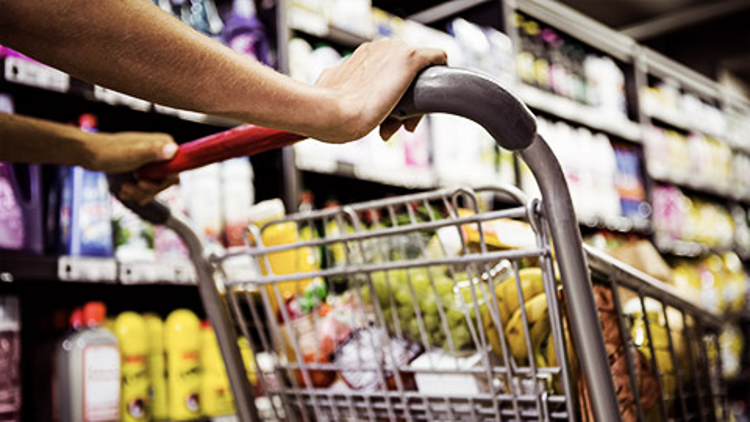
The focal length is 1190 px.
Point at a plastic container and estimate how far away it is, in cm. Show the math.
Location: (285, 255)
Edge pixels: (267, 200), (294, 294)
Span in pixels = √((294 − 267)² + (294 − 200)²) = 98 px
True span ≈ 16.4 cm
Depth = focal length × true span ÷ span in pixels = 1190 × 16.4 ÷ 98 = 199.1 cm
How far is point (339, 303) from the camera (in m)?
1.735
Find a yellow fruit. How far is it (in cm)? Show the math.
Location: (533, 327)
Edge pixels: (514, 357), (546, 296)
Span in pixels = √((546 − 514)² + (357 − 296)²) = 69 px
True span ≈ 8.7 cm
Depth = focal length × true span ÷ span in pixels = 1190 × 8.7 ÷ 69 = 150.0 cm
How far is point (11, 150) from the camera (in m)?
1.625
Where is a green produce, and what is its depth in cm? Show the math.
Location: (428, 305)
Edge pixels: (364, 286), (477, 325)
Span in pixels = √((477 − 364)² + (325 − 286)²) = 120 px
True span ≈ 16.1 cm
Depth = focal length × true span ÷ span in pixels = 1190 × 16.1 ÷ 120 = 159.7 cm
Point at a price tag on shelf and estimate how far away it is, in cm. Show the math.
Location: (86, 269)
Edge pixels: (58, 268), (116, 271)
Span in pixels = √((116 − 58)² + (271 − 268)²) = 58 px
True span ≈ 10.6 cm
Depth = focal length × true span ÷ span in pixels = 1190 × 10.6 ÷ 58 = 217.5 cm
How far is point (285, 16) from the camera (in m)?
2.646
